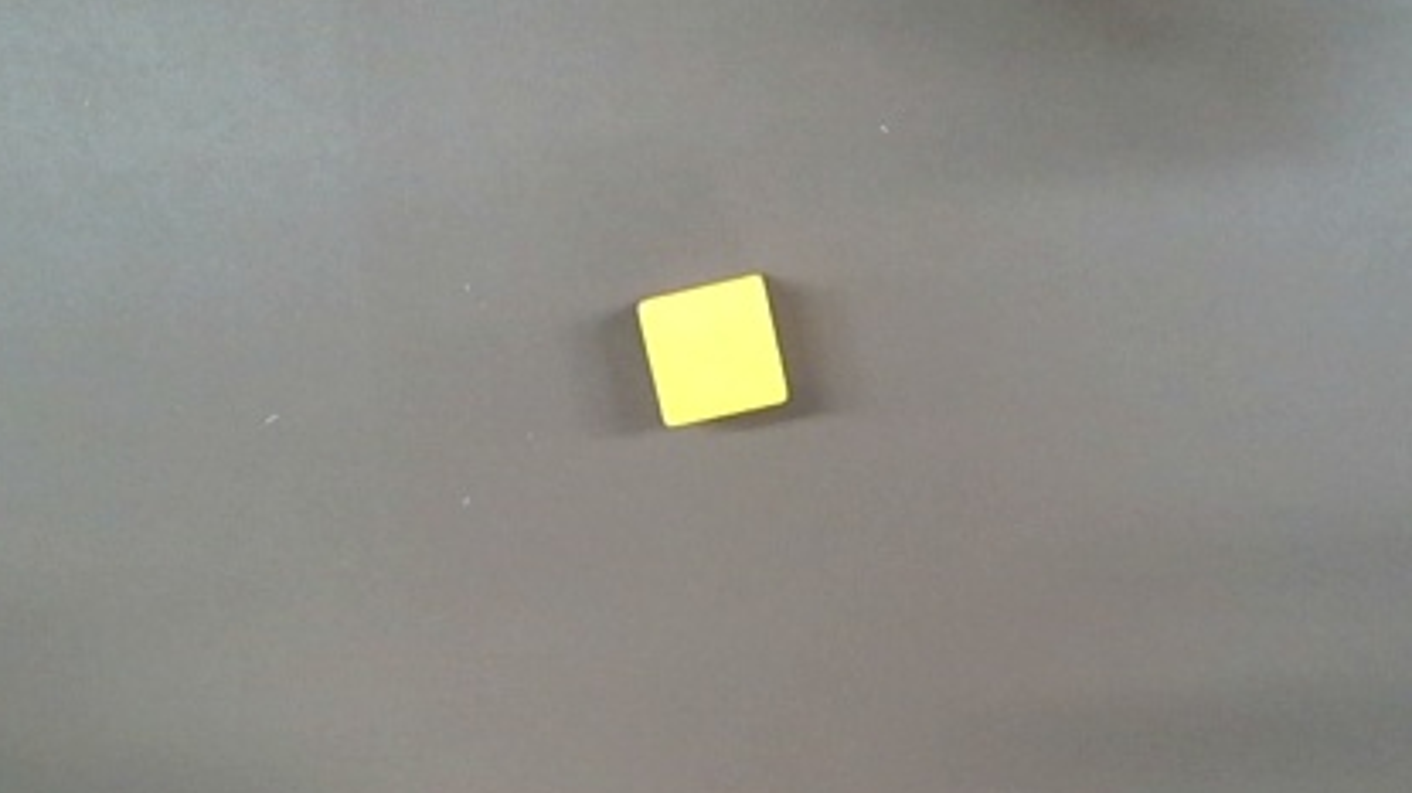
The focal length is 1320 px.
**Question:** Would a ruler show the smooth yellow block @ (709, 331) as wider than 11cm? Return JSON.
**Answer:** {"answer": false}

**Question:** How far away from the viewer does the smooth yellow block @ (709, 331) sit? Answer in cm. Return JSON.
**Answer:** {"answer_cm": 50.0}

